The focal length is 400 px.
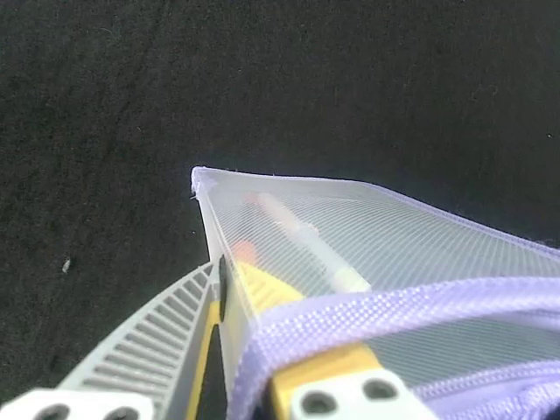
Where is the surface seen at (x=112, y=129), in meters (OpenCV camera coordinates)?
(-0.100, -0.048, 0.253)

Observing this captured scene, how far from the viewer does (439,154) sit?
0.29 metres

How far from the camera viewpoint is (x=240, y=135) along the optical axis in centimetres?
26.6

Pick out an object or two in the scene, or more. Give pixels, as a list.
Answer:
- white pen (306, 245)

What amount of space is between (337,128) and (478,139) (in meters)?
0.11

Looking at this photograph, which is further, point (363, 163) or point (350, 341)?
point (363, 163)

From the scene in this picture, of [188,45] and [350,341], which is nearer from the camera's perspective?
[350,341]

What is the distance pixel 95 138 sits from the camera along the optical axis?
252 mm

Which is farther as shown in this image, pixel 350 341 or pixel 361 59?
pixel 361 59

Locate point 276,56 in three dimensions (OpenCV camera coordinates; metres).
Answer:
(0.004, -0.099, 0.266)

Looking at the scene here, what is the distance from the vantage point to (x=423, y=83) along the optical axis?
283mm

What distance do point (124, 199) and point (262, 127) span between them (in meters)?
0.10

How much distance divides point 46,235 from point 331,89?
0.21 metres

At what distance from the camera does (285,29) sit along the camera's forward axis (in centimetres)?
26.6

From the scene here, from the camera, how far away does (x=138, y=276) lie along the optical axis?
10.31 inches

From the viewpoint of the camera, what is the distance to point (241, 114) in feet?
0.87

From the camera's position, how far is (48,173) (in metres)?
0.25
